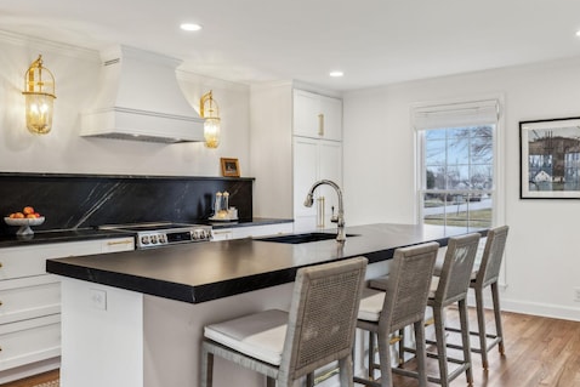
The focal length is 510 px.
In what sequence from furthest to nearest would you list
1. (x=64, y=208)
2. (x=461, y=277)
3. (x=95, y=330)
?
(x=64, y=208) → (x=461, y=277) → (x=95, y=330)

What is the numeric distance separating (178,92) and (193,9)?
1361mm

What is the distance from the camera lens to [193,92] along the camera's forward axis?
5.27 metres

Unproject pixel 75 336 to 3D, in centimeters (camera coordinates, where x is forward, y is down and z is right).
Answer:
(213, 60, -89)

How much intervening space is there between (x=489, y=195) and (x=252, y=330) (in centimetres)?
396

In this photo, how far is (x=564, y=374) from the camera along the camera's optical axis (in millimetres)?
3348

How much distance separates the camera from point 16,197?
390cm

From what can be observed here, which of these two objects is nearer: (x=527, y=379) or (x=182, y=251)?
(x=182, y=251)

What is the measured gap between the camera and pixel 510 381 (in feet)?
10.6

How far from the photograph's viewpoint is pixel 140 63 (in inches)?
170

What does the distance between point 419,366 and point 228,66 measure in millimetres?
3360

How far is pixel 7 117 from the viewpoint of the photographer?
387 cm

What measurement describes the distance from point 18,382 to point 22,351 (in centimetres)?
20

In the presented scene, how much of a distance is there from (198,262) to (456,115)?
4021 mm

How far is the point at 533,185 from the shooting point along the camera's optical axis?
4912mm

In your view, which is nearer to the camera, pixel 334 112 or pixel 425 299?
pixel 425 299

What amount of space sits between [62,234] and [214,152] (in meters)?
2.08

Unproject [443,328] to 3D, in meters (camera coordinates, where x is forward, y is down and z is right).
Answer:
(2.82, 0.74, 0.85)

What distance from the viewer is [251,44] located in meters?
4.18

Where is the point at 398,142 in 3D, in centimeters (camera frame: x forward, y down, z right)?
(580, -58, 123)

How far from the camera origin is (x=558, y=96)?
4769mm

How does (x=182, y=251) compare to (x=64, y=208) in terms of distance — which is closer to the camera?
(x=182, y=251)

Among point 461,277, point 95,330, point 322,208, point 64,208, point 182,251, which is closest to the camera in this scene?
point 95,330
